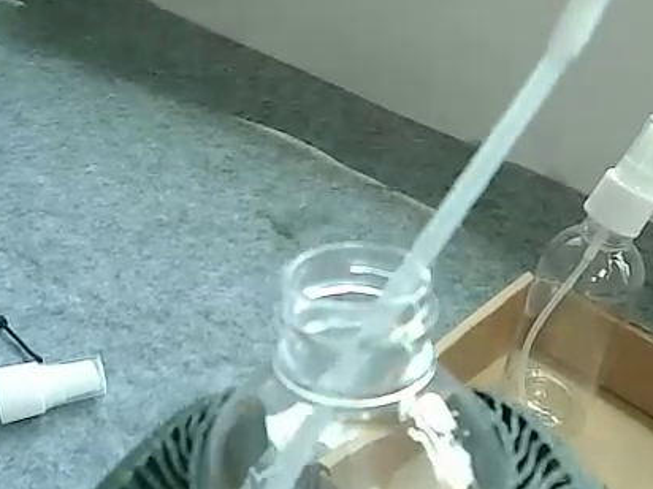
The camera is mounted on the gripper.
Along the camera's viewing axis, the open bottle @ column 351, row 333 is 9.4cm out.
Behind the spot at pixel column 16, row 323, at a greater camera distance, sits the spot at pixel column 492, row 239, by 8.3cm.
The vector from the spot at pixel column 297, row 204 to the open bottle @ column 351, row 333 has a length of 35.9cm.
